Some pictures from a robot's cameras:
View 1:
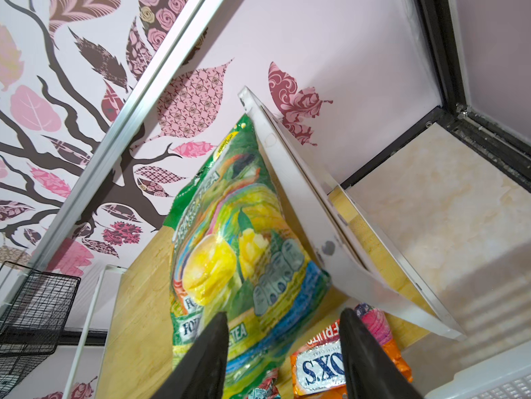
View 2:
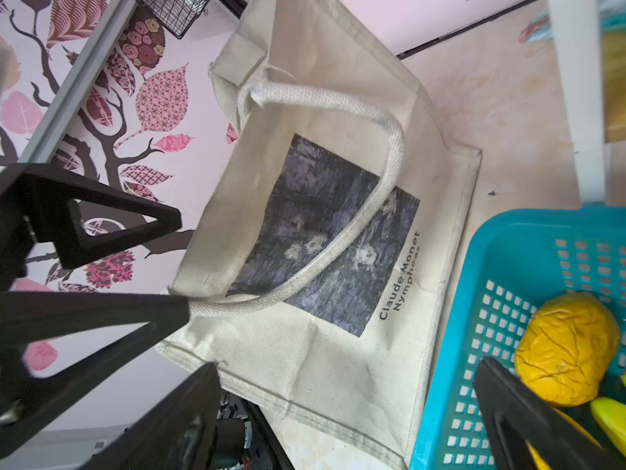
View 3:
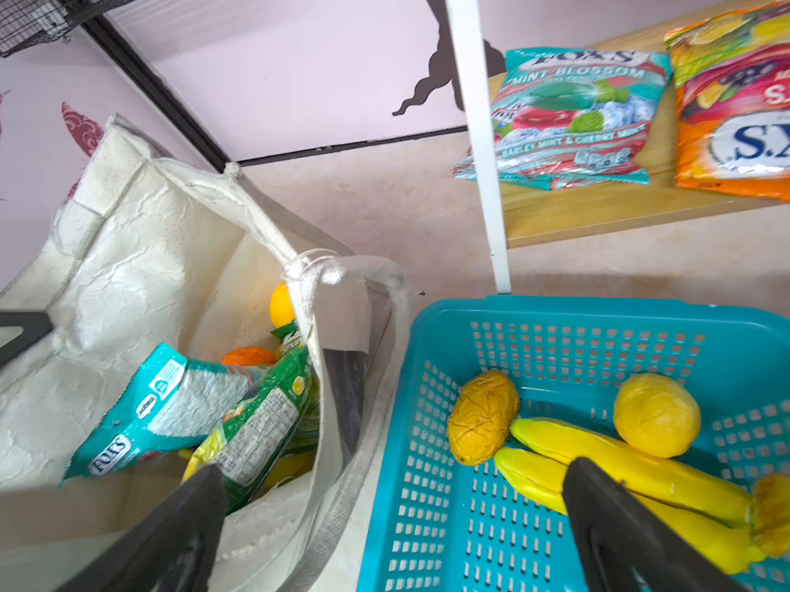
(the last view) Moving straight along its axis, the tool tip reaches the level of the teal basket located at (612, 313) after 157 millimeters.
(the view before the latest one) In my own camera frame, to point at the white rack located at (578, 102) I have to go up.
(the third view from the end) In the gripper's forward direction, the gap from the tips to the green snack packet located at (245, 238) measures 22 millimeters.
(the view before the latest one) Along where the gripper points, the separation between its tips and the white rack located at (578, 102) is 58 millimeters.
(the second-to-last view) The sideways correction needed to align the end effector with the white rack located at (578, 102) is 99 millimeters to the right.
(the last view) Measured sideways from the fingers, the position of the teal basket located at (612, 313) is 163 millimeters to the right.
